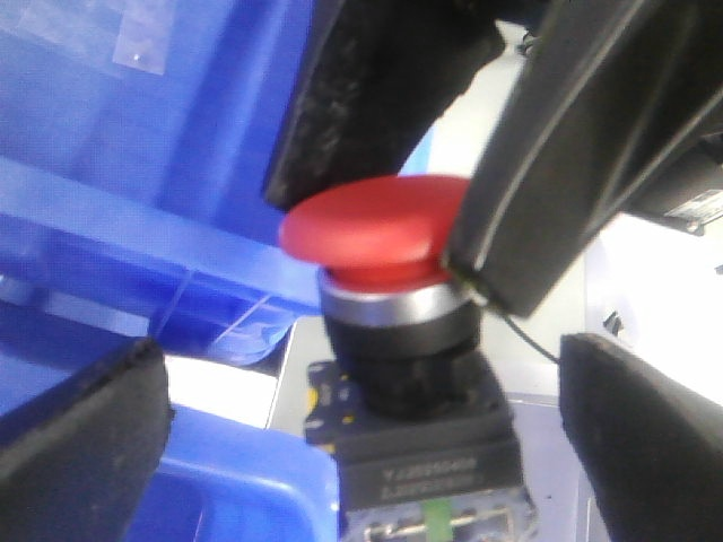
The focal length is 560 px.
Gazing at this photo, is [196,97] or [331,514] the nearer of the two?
[331,514]

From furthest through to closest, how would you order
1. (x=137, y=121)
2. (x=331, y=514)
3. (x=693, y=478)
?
(x=137, y=121), (x=331, y=514), (x=693, y=478)

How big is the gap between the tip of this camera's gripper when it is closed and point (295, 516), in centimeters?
6.7

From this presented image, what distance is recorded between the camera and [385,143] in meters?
0.14

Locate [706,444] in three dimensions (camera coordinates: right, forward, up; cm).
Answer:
(4.5, 7.3, -2.6)

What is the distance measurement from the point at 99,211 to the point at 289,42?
0.935 ft

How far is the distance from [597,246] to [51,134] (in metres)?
0.41

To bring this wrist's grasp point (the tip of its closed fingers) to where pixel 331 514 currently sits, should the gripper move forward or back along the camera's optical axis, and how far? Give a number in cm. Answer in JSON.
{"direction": "forward", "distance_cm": 4.1}

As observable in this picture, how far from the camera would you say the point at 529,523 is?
0.10 meters

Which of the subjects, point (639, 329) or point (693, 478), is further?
point (639, 329)

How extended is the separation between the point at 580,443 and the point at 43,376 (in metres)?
0.13

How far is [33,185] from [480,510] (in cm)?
14.2

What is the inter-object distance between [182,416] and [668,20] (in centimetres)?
14.0

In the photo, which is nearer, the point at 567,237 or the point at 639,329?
the point at 567,237

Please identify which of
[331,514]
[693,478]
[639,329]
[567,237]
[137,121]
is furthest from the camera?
[639,329]

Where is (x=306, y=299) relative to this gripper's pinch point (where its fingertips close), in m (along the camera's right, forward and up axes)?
(-0.017, 0.062, 0.016)

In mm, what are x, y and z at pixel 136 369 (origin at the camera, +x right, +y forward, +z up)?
(-42, 105, -23)

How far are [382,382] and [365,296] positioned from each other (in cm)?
1.6

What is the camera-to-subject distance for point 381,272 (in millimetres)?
99

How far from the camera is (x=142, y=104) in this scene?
0.35 m

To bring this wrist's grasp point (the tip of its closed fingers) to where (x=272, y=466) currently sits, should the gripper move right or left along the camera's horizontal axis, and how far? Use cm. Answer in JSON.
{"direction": "left", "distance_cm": 2.4}

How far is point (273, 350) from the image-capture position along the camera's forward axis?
12.10 inches

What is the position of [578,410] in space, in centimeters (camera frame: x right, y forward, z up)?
(4.3, 11.1, -3.2)

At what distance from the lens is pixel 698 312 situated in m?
0.48

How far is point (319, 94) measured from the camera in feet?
0.42

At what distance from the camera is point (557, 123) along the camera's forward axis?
0.08 metres

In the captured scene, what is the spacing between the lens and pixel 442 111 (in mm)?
132
